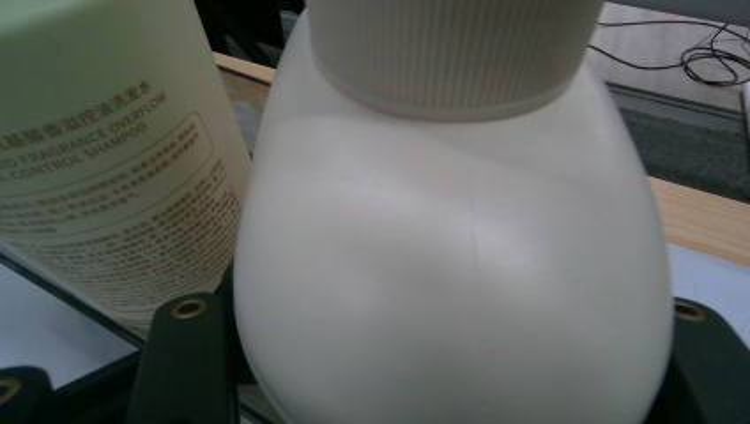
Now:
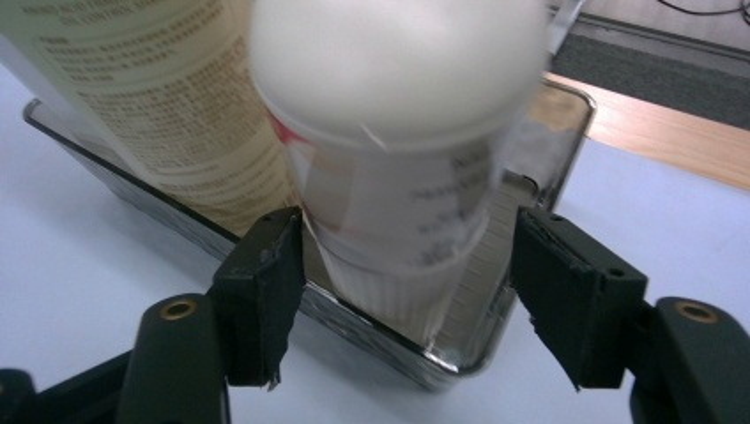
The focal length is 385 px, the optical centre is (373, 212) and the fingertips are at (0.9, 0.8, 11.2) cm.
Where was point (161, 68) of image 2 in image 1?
[120, 213]
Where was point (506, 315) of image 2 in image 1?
out of view
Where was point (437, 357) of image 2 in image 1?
out of view
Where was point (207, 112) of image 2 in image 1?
[178, 248]
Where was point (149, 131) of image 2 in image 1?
[104, 276]
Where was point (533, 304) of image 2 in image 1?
out of view
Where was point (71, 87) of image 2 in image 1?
[6, 239]
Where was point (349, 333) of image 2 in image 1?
out of view
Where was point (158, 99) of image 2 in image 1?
[116, 245]
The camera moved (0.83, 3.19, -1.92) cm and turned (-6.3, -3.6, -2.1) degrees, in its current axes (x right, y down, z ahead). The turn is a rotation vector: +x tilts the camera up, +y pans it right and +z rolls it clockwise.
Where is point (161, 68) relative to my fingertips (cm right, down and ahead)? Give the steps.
In image 1: (120, 213)
Lens distortion: small
Without the rotation = (120, 213) rotated by (6.3, 3.6, 2.1) degrees = (153, 163)
Disparity in y = 163 - 68 = 95 px
Pixels from centre = 163 - 212 = -49 px
Depth = (focal length * move down - pixels from centre * move ahead) / disparity = (385 * 3.19 - (-49) * (-1.92)) / 95 = (1228.15 - 94.08) / 95 = 1134.07 / 95 = 11.9 cm
Right of the camera = (x - centre x) * depth / focal length = (161 - 373) * 11.9 / 385 = -6.6 cm
Down from the camera = (y - centre y) * depth / focal length = (68 - 212) * 11.9 / 385 = -4.5 cm
From the fingertips = (right, down, depth) - fingertips = (-6.6, -4.5, 11.9) - (0.9, 0.8, 11.2) = (-7.5, -5.3, 0.7) cm
Would closing now pinch that exact spot? no
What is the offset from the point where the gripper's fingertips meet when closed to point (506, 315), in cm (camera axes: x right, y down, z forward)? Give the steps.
In image 1: out of view, so can't triangulate
Estimated depth: about 14.2 cm
Right of the camera = (x - centre x) * depth / focal length = (506 - 373) * 14.2 / 385 = 4.9 cm
Down from the camera = (y - centre y) * depth / focal length = (315 - 212) * 14.2 / 385 = 3.8 cm
From the fingertips = (right, down, depth) - fingertips = (4.9, 3.8, 14.2) - (0.9, 0.8, 11.2) = (4.0, 3.0, 3.0) cm
Would closing now pinch that exact spot? no
